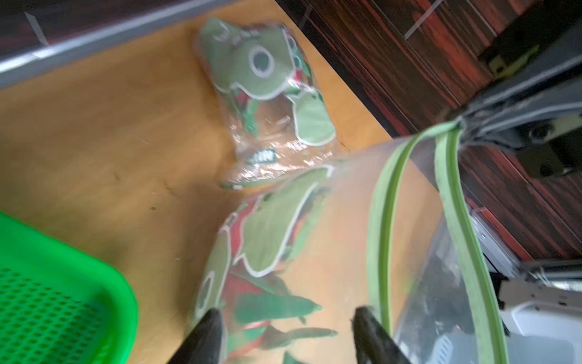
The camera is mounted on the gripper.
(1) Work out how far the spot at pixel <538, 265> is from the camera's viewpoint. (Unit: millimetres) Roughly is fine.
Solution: 656 mm, roughly.
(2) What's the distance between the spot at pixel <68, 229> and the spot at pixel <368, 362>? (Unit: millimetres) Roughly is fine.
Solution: Somewhere around 388 mm.
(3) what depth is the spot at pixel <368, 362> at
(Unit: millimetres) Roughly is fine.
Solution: It's about 79 mm away.
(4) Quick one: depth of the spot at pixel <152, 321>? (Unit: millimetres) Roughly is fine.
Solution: It's roughly 312 mm from the lens.
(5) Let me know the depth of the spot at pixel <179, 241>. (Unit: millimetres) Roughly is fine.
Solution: Roughly 356 mm from the viewpoint.
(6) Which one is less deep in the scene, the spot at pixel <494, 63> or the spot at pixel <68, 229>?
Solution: The spot at pixel <494, 63> is closer to the camera.
